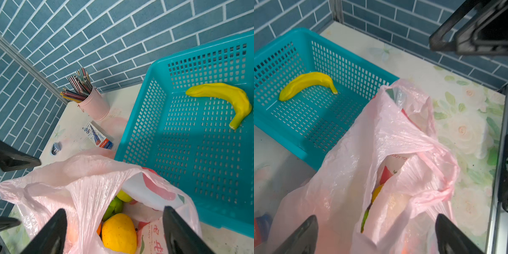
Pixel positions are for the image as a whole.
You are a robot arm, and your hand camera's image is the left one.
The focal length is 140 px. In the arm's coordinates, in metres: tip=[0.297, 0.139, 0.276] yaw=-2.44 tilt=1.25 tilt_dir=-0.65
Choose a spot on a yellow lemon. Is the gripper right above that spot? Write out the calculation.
Yellow lemon: at (119, 233)
Where the gripper would land: (190, 246)
Gap right in the picture ≈ -0.107 m
Gap up in the picture ≈ 0.020 m
Picture right, in the arm's axes = (cos(yaw), sin(yaw)) = (cos(-2.44), sin(-2.44)) = (-0.764, -0.645)
Picture up, in the arm's axes = (-sin(yaw), cos(yaw)) = (0.645, -0.764)
Move = gap right × picture right + gap up × picture up = -0.107 × (-0.764, -0.645) + 0.020 × (0.645, -0.764) = (0.095, 0.054) m
New position = tip + move = (0.297, 0.139) + (0.095, 0.054) = (0.392, 0.193) m
Distance to move = √(0.095² + 0.054²) = 0.109 m
Lined up (within 0.02 m)? 0.109 ≥ 0.02, so no
